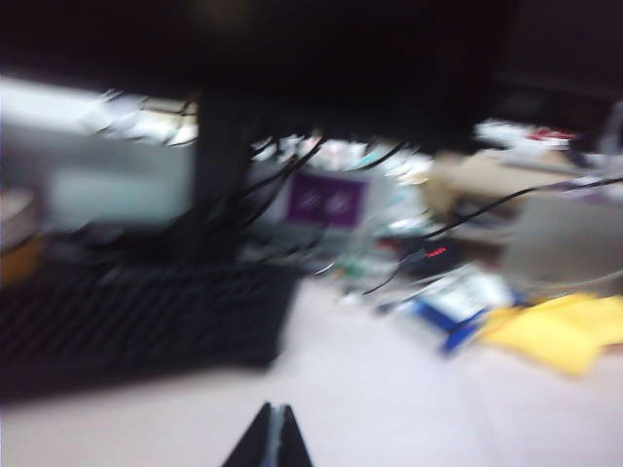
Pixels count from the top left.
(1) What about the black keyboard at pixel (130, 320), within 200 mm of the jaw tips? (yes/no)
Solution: No
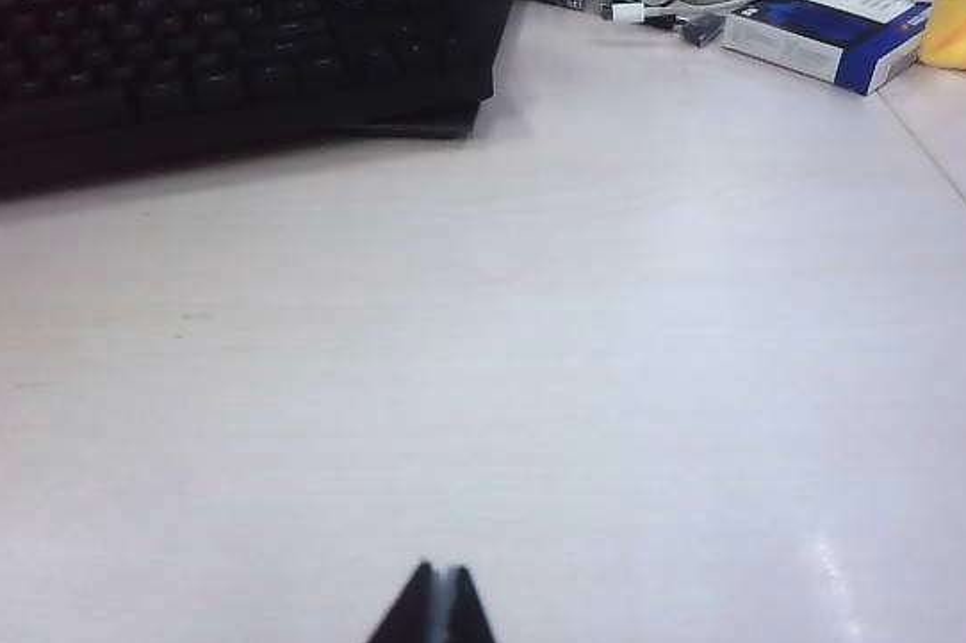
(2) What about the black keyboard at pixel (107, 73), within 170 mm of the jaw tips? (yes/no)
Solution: No
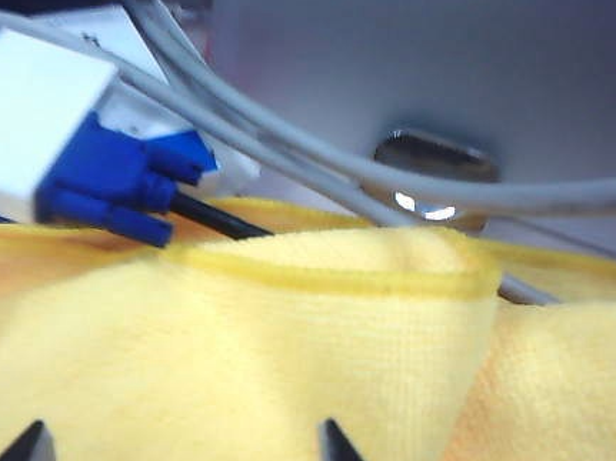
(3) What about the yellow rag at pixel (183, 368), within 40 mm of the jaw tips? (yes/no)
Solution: No
